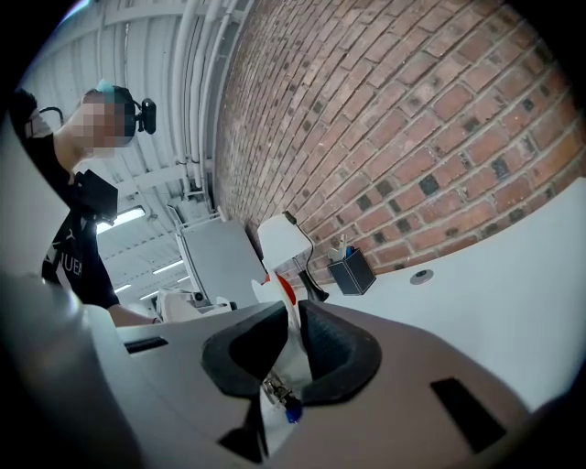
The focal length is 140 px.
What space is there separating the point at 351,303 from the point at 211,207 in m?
2.825

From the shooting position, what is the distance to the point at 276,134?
57.1 cm

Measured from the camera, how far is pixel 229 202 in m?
1.567

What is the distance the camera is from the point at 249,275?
1.064m

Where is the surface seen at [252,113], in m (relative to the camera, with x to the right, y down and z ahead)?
(-0.251, -0.723, 0.652)

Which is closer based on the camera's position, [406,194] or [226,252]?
[406,194]

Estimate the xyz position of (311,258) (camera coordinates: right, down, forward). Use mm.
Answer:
(89, 125, 694)

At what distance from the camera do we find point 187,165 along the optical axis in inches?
53.70

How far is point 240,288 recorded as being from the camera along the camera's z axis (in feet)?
3.251

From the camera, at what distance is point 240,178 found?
41.98 inches

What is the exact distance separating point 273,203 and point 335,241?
44.3 centimetres

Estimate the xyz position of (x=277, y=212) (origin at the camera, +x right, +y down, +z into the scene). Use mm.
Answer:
(-96, -124, 797)

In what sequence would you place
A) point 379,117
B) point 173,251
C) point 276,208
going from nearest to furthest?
point 379,117
point 276,208
point 173,251

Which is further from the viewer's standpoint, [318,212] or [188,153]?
[188,153]

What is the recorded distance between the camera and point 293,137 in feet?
1.677

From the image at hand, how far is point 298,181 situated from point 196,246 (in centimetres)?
92.4

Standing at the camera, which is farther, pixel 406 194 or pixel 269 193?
pixel 269 193

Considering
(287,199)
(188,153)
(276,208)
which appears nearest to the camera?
(287,199)

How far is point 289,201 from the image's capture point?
67.3cm

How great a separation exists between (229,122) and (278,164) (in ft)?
2.659

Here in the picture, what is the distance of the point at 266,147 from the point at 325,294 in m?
0.763

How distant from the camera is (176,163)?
1.544m

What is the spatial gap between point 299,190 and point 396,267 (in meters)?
0.474
